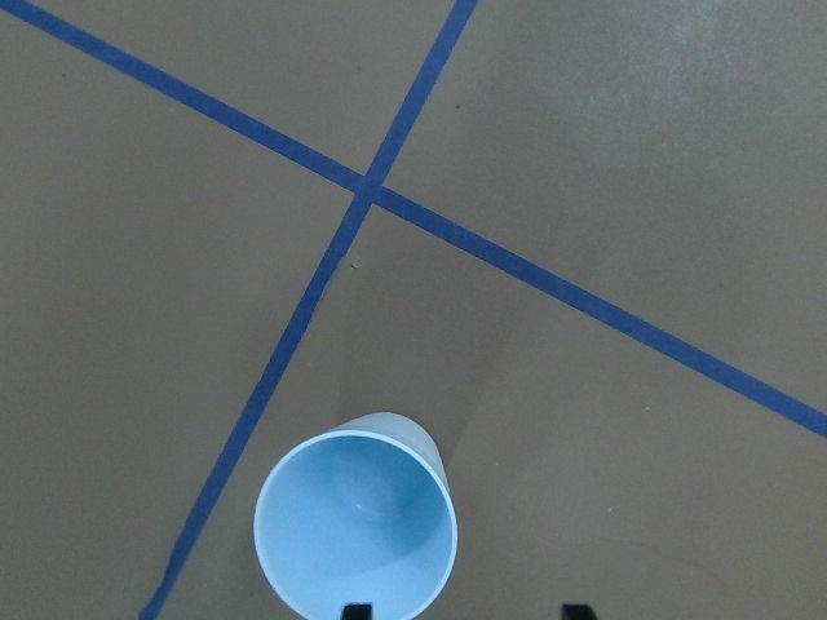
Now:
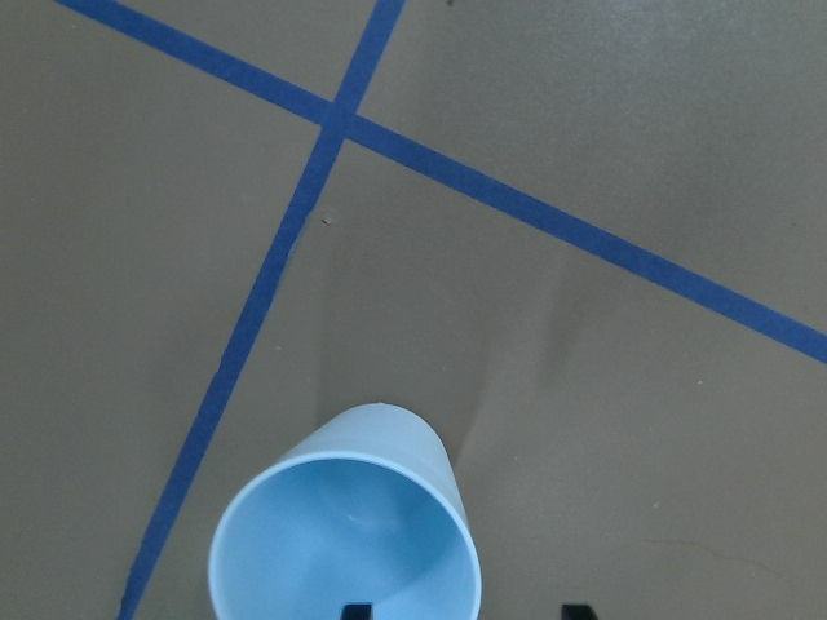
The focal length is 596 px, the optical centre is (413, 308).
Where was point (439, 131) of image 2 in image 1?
[446, 201]
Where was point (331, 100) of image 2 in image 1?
[363, 174]
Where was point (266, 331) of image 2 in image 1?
[301, 350]
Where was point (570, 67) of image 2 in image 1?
[547, 158]
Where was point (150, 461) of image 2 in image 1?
[200, 452]
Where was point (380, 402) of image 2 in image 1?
[389, 411]
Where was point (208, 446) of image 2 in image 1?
[248, 442]
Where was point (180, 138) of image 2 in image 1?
[245, 197]
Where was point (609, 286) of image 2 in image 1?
[574, 327]
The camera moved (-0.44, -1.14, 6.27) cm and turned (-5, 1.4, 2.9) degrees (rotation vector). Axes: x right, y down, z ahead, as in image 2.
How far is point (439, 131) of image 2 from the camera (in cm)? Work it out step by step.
In image 1: (446, 201)
Lens distortion: small
Corrected for the turn = (446, 201) rotated by (5, -1.4, -2.9) degrees = (425, 145)
Disparity in x = 425 − 439 = -14 px
Pixels from centre = 425 − 413 = 12 px
Depth = (focal length × move right − pixels from centre × move ahead) / disparity = (596 × (-0.44) − 12 × 6.27) / (-14) = (-262.24 − 75.24) / (-14) = -337.48 / (-14) = 24.1 cm
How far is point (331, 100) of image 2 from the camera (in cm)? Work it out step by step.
In image 1: (363, 174)
Lens distortion: small
Corrected for the turn = (363, 174) rotated by (5, -1.4, -2.9) degrees = (339, 121)
Disparity in y = 121 − 100 = 21 px
Pixels from centre = 121 − 308 = -187 px
Depth = (focal length × move down − pixels from centre × move ahead) / disparity = (596 × (-1.14) − (-187) × 6.27) / 21 = (-679.44 − (-1172.49)) / 21 = 493.05 / 21 = 23.5 cm
